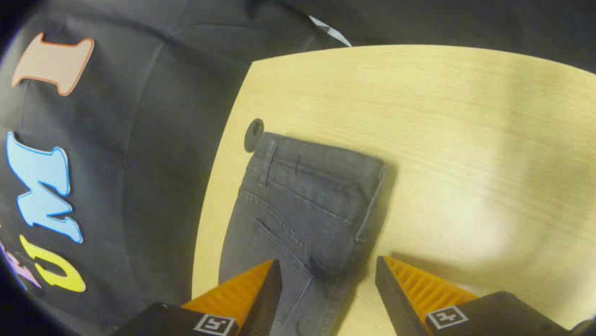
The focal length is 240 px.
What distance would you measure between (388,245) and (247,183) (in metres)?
0.168

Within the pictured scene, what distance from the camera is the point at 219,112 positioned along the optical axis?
1.803ft

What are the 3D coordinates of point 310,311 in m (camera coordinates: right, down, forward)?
(0.006, 0.137, 0.161)

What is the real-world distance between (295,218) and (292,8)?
61.3cm

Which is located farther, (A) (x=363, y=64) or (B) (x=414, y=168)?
(A) (x=363, y=64)

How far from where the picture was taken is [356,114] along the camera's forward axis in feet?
0.668

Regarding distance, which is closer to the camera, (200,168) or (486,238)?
(486,238)

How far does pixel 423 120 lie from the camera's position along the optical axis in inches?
6.02

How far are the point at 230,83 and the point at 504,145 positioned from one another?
578 millimetres

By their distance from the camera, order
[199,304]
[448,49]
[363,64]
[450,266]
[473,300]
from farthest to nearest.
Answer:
[363,64] > [448,49] > [450,266] > [199,304] > [473,300]

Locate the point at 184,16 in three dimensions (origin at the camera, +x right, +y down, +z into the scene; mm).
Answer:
(-296, -413, 397)

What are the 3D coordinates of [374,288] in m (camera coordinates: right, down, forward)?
(0.054, 0.102, 0.144)

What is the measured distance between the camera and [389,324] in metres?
0.123

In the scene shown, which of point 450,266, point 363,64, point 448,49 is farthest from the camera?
point 363,64

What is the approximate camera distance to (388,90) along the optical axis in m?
0.182

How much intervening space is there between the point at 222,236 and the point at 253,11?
58.6 centimetres

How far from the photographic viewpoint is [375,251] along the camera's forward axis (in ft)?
0.525

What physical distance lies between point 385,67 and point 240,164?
26.1 centimetres

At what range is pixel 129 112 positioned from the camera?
432 mm

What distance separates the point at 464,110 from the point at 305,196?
5.74 inches

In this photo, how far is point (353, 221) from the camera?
0.493 feet

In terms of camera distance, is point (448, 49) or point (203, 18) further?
point (203, 18)

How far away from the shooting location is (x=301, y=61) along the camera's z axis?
29.9 cm
